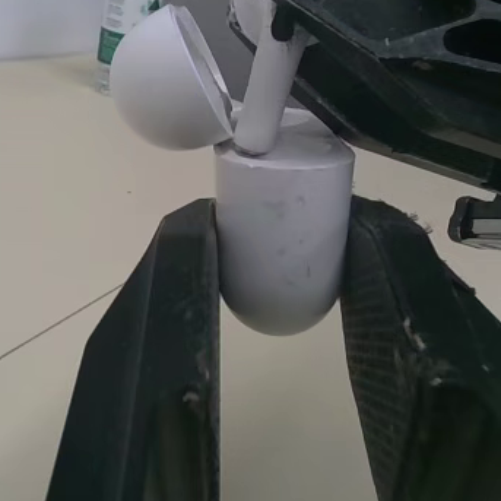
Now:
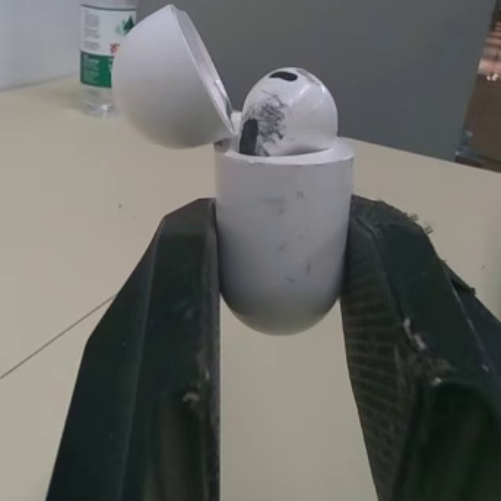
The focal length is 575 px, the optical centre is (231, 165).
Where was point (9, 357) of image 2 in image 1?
[4, 341]
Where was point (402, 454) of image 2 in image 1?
on the gripper
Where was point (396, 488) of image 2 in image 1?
on the gripper
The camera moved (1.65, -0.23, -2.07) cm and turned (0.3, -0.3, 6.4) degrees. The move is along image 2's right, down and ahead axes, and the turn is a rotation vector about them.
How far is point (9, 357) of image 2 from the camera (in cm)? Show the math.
Match in image 1: (4, 341)
Lens distortion: small
Without the rotation = (4, 341) rotated by (-0.3, 0.3, -6.4) degrees = (28, 368)
Disparity in x = 28 − 9 = 19 px
Pixels from centre = 28 − 231 = -203 px
Depth = (focal length × move right − pixels from centre × move ahead) / disparity = (575 × 1.65 − (-203) × (-2.07)) / 19 = (948.75 − 420.21) / 19 = 528.54 / 19 = 27.8 cm
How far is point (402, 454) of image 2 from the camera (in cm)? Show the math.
Match in image 1: it moves with the camera, so can't triangulate
Depth by eye ≈ 6.5 cm
